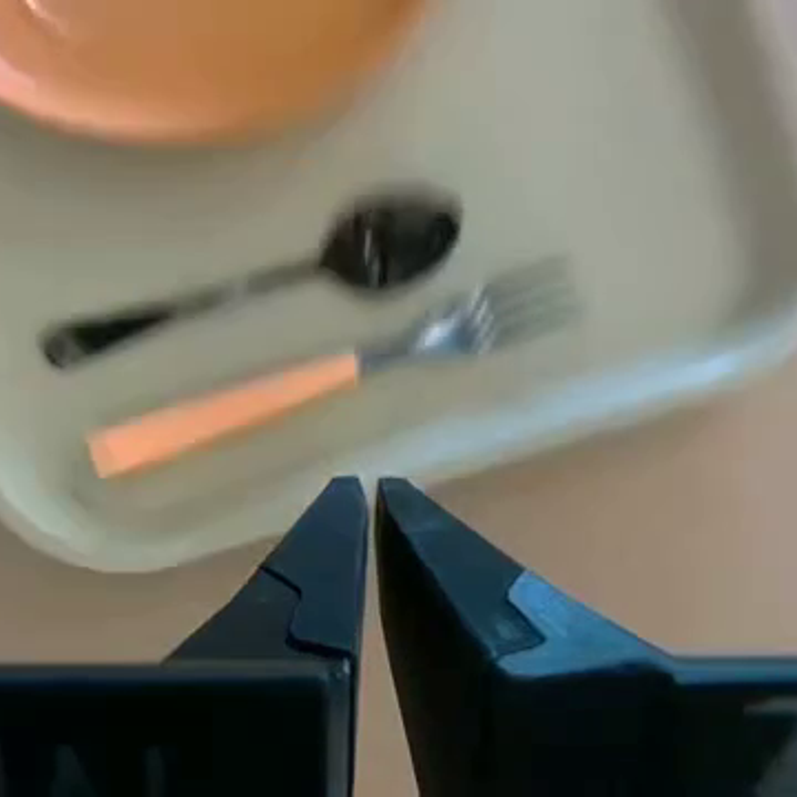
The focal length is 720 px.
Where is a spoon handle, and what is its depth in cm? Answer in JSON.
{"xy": [89, 335], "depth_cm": 29.4}
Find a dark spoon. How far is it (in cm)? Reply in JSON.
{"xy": [395, 233], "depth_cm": 29.8}
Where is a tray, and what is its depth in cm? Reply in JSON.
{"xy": [592, 111], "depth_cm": 30.5}
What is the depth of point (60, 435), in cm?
29.3
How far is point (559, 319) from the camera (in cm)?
30.1
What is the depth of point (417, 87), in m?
0.305
